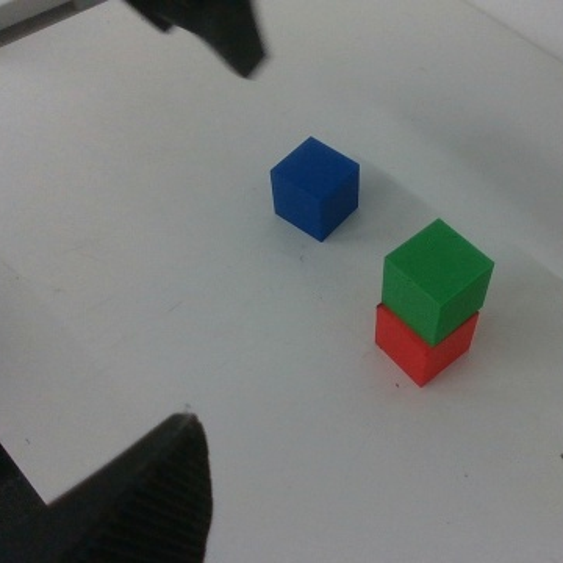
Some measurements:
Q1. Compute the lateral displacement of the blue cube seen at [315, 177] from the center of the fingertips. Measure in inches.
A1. 2.5 inches to the left, roughly.

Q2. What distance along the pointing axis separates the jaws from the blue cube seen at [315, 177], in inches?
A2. Approximately 17.0 inches.

